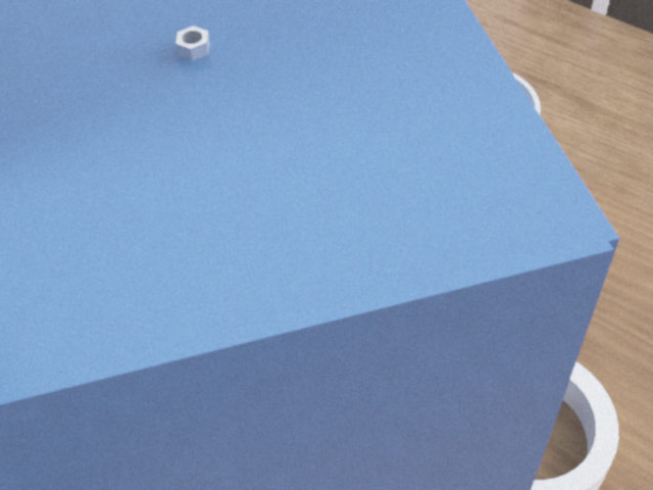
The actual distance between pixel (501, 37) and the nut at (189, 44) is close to 185.9 cm.
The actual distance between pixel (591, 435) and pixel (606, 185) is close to 130.7 cm.
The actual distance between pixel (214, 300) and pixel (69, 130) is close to 7.9 cm.
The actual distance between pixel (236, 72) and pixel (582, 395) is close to 34.5 cm.
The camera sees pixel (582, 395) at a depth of 55.0 cm.
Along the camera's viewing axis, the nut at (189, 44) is 29.0 cm out.
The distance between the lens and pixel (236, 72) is 28.8 cm.
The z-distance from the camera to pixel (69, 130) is 27.4 cm.
